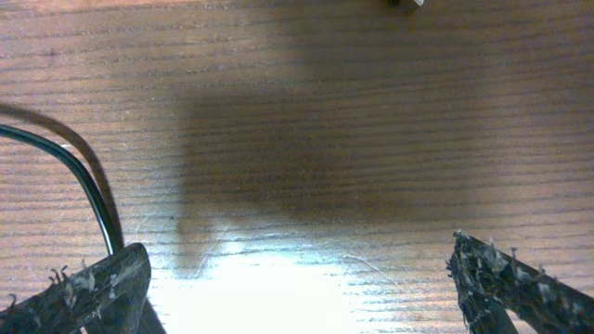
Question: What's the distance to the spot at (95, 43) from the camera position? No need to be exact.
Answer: roughly 5 inches

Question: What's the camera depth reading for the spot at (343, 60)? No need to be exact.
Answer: roughly 5 inches

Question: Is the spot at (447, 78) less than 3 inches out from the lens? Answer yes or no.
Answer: no

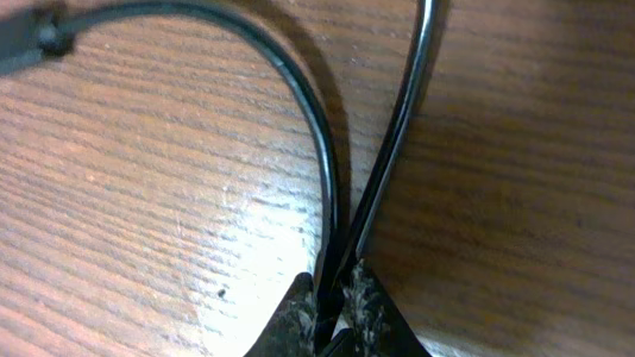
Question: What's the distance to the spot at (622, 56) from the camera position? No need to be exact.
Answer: roughly 3 inches

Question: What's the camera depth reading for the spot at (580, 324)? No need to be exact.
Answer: roughly 3 inches

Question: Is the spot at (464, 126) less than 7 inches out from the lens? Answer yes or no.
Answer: yes

